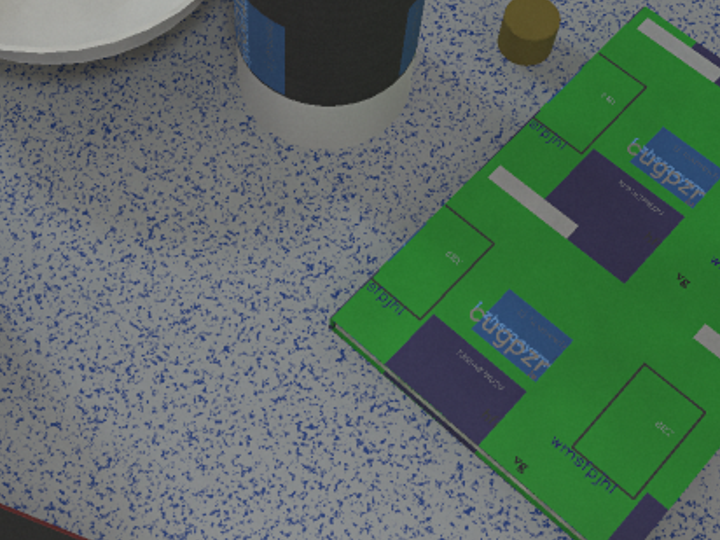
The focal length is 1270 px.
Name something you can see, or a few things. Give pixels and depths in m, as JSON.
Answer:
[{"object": "cylinder", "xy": [528, 30], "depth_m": 0.632}]

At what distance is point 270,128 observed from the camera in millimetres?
623

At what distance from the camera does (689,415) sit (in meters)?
0.563

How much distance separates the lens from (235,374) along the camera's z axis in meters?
0.572

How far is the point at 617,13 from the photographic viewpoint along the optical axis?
0.668m

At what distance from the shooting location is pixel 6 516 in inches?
20.92

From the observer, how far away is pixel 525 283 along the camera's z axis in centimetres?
58.5

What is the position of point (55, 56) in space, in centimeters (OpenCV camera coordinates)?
(-14.0, -9.8, 57.5)

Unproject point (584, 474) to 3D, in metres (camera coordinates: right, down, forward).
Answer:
(0.095, 0.087, 0.549)

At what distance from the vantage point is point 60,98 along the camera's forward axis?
628mm

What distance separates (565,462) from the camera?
1.808 ft
